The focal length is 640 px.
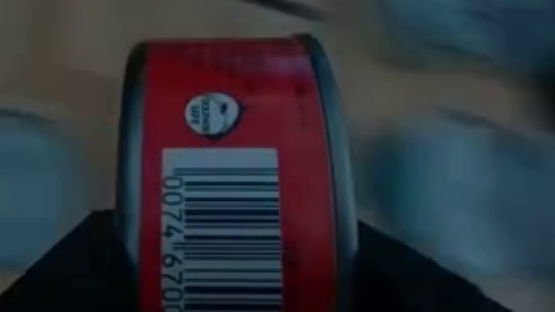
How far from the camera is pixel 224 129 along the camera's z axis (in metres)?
0.092

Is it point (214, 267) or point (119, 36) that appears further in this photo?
point (119, 36)

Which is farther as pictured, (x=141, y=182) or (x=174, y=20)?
(x=174, y=20)

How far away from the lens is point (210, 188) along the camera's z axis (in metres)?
0.088

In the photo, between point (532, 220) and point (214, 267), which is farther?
point (532, 220)

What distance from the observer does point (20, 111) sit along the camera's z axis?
1.190 feet

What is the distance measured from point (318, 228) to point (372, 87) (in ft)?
1.255

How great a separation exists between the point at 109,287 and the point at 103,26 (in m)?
0.362

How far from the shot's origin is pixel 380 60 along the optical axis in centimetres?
49.4

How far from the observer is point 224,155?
9.0 cm

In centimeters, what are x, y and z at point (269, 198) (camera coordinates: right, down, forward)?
(-0.1, 0.6, 8.9)

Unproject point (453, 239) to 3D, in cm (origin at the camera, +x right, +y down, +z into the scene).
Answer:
(7.9, 3.8, 31.9)

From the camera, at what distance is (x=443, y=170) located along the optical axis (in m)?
0.326

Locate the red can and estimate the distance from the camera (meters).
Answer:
(236, 253), 0.086 meters

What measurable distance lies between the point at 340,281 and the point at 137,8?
0.382m

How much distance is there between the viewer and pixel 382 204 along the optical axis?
318 millimetres

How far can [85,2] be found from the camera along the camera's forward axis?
1.339 ft

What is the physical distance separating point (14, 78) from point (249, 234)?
322 millimetres
